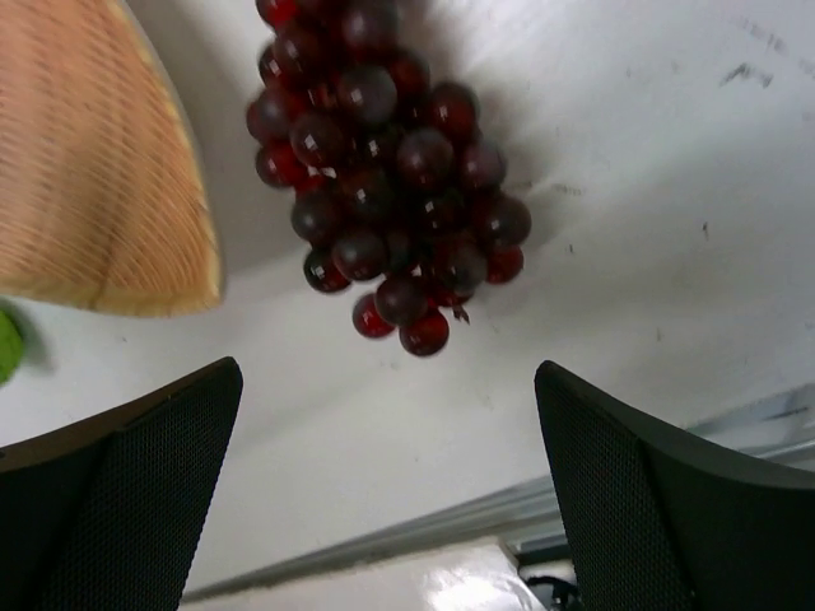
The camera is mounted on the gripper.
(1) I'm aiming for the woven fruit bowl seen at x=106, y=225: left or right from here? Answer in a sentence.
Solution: For the woven fruit bowl seen at x=106, y=225, it's left.
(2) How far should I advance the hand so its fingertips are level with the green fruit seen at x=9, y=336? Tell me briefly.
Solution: Around 0.133 m to go.
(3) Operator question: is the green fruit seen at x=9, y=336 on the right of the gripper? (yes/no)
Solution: no
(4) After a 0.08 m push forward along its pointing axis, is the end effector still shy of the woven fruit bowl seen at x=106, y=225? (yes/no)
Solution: yes
